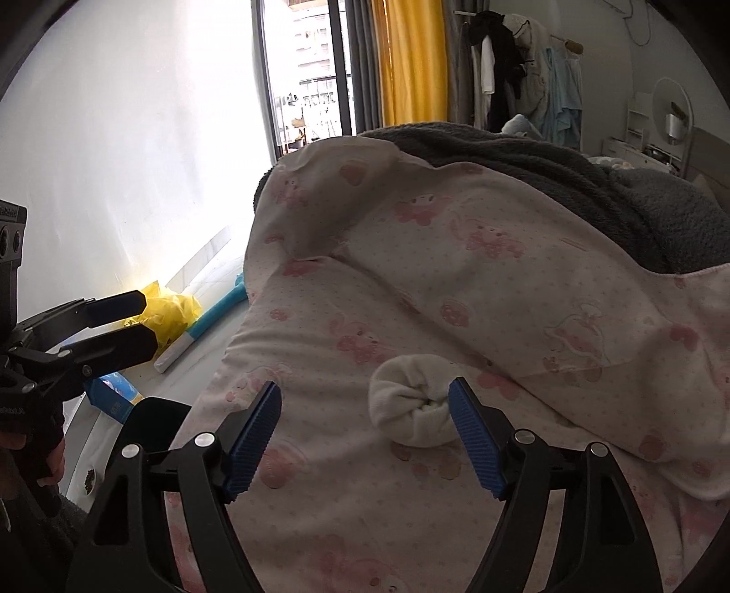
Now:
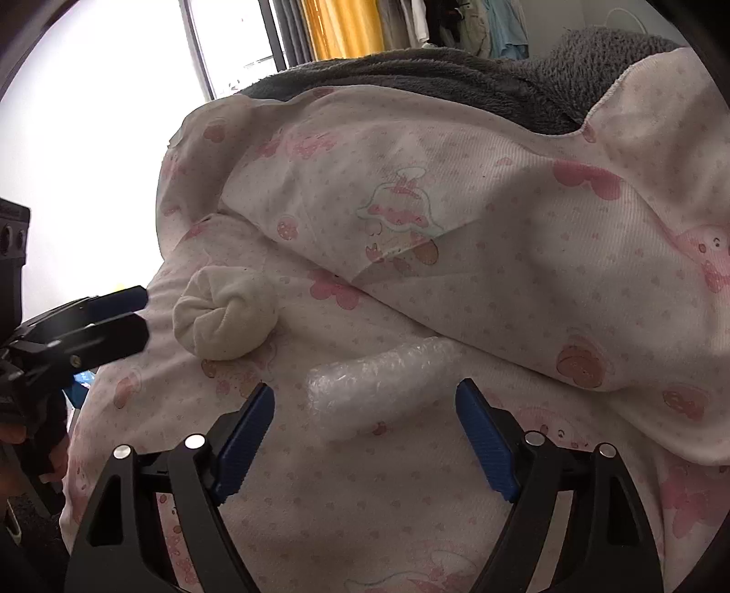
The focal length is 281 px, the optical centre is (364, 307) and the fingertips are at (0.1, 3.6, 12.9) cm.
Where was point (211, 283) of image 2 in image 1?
[427, 377]
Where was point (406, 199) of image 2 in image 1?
[588, 333]
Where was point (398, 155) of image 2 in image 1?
[579, 288]
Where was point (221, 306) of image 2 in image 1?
[442, 401]
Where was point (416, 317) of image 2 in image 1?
[563, 412]
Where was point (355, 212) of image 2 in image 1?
[543, 328]
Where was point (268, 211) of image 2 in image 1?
[430, 289]
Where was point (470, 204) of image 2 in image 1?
[629, 349]
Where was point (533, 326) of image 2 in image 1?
[635, 424]
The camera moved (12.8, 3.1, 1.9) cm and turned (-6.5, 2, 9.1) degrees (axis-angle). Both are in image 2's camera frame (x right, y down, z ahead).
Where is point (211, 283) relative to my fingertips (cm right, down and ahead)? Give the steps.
Same point in image 1: (427, 377)
Lens distortion: too large to triangulate
Depth by eye ≈ 14.9 cm
Right of the camera ≈ -9.1 cm
Down from the camera ≈ -1.4 cm
From the fingertips = (right, down, depth) - fingertips = (-9.1, -1.4, 14.9) - (0.1, 3.6, 12.9) = (-9.2, -5.0, 2.0) cm
Between the fingers? no
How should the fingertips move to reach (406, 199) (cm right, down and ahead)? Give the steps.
Same point in image 1: (588, 333)
Lens distortion: too large to triangulate
Depth by eye ≈ 13.5 cm
Right of the camera ≈ 2.2 cm
Down from the camera ≈ -5.6 cm
From the fingertips = (right, down, depth) - fingertips = (2.2, -5.6, 13.5) - (0.1, 3.6, 12.9) = (2.1, -9.2, 0.6) cm
Between the fingers? no
